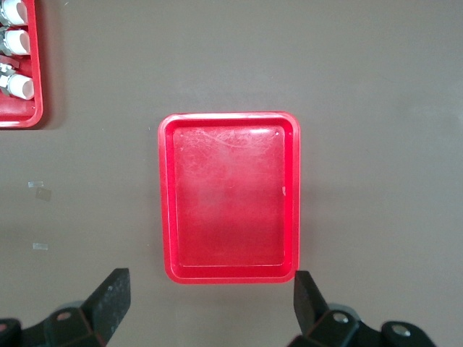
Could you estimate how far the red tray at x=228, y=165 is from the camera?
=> 21.9 inches
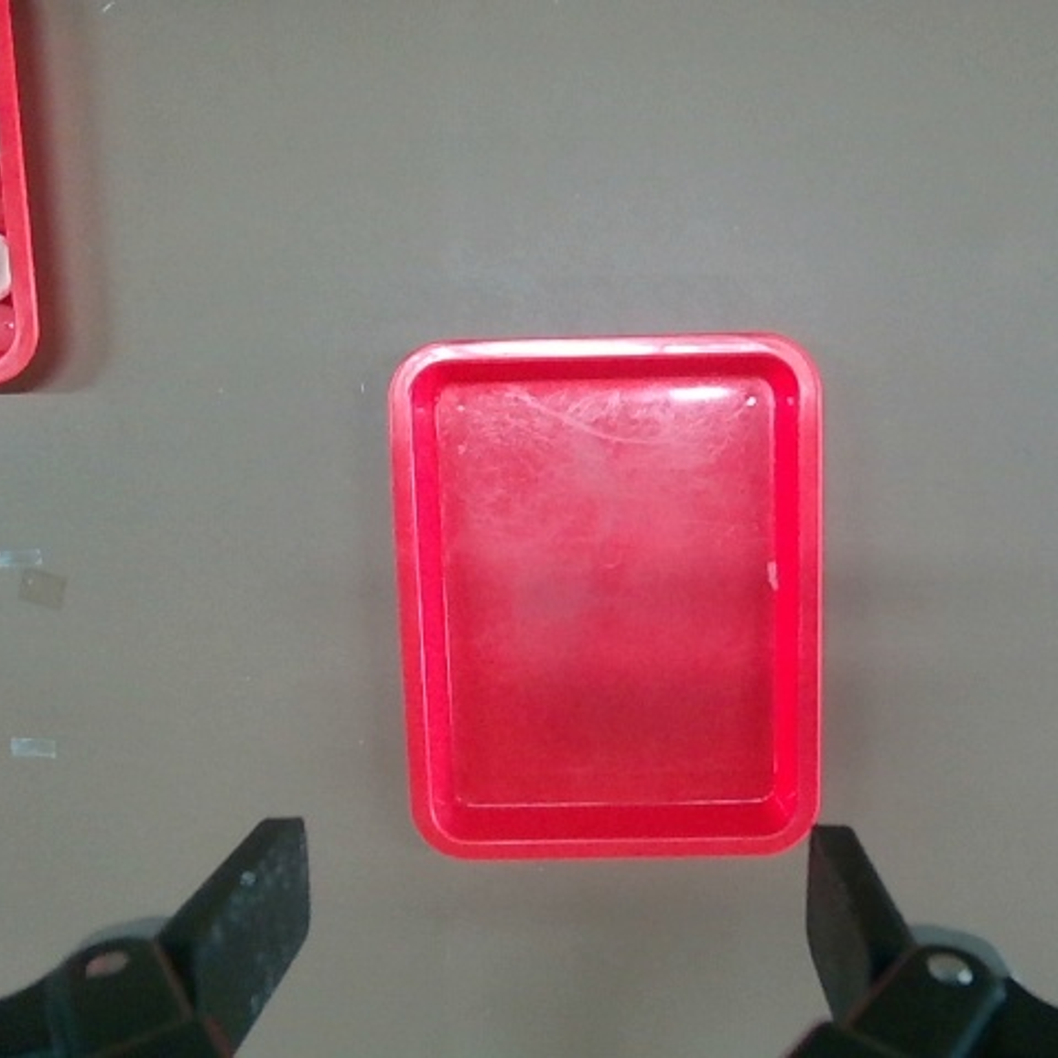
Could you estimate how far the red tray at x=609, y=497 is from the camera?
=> 21.9 inches
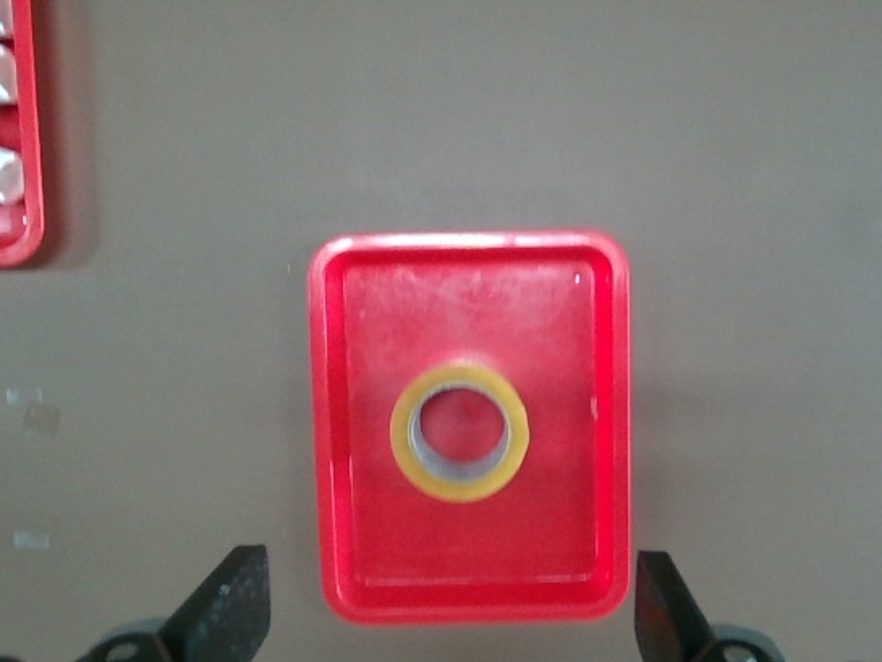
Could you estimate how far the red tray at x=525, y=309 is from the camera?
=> 21.6 inches
